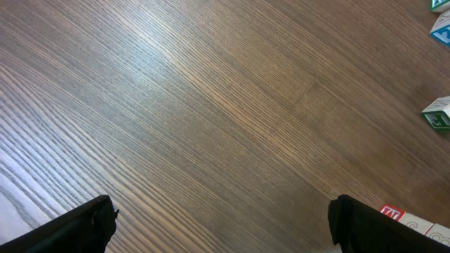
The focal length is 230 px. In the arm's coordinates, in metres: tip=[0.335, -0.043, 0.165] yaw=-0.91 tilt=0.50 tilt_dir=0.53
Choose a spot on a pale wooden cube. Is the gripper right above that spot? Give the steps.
Pale wooden cube: at (436, 112)
Where the gripper would land: (214, 160)
Error right in the picture ≈ 0.265 m
Error up in the picture ≈ 0.061 m
Picture right, in the arm's axes = (cos(yaw), sin(yaw)) = (cos(-0.91), sin(-0.91)) = (0.614, -0.790)
Picture up, in the arm's axes = (-sin(yaw), cos(yaw)) = (0.790, 0.614)
Move = error right × picture right + error up × picture up = 0.265 × (0.614, -0.790) + 0.061 × (0.790, 0.614) = (0.211, -0.172) m
Goal = tip + move = (0.335, -0.043) + (0.211, -0.172) = (0.546, -0.215) m
Distance to move = √(0.211² + (-0.172)²) = 0.272 m
Lined up (within 0.02 m)? 0.272 ≥ 0.02, so no
